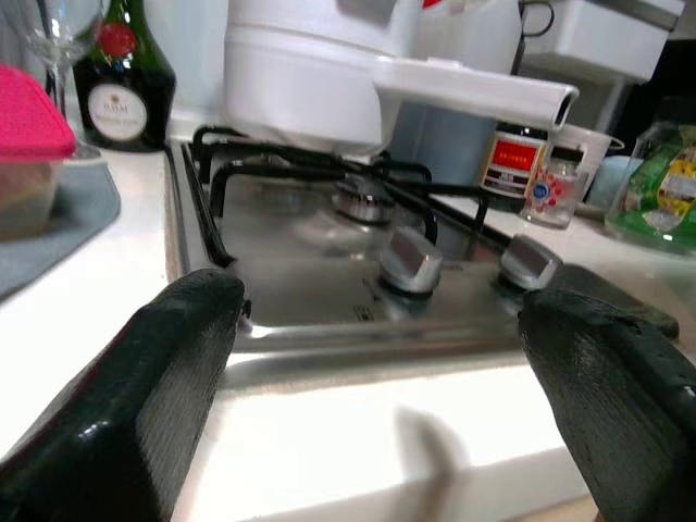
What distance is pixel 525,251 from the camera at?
About 23.6 cm.
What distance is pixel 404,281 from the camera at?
About 19.8 cm.
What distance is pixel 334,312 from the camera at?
About 17.9 cm.
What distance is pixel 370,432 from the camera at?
About 13.4 cm.
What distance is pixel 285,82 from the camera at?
About 38.6 cm.
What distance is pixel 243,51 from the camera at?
About 39.9 cm.
